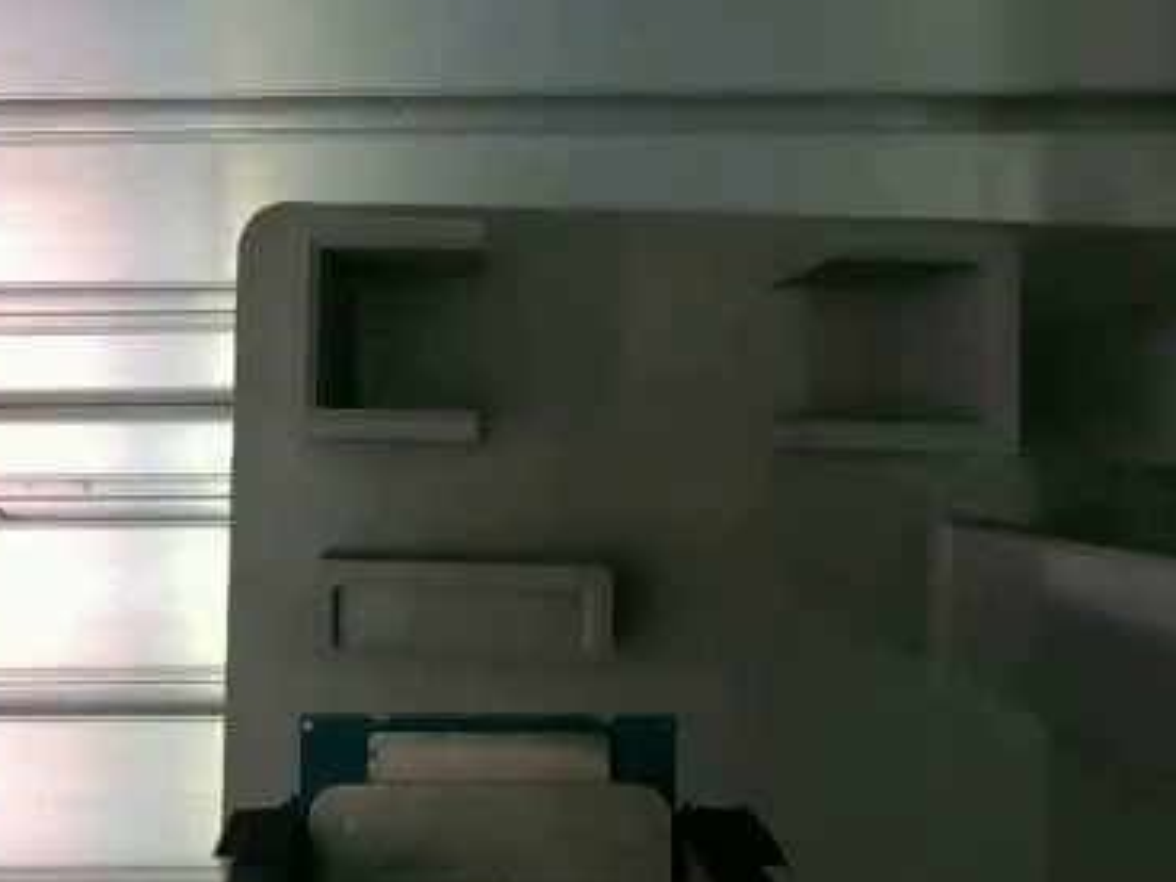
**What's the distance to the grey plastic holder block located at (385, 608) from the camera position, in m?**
0.242m

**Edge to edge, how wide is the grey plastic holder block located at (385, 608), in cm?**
1.9cm

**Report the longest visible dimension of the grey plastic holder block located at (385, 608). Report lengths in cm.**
5.5cm

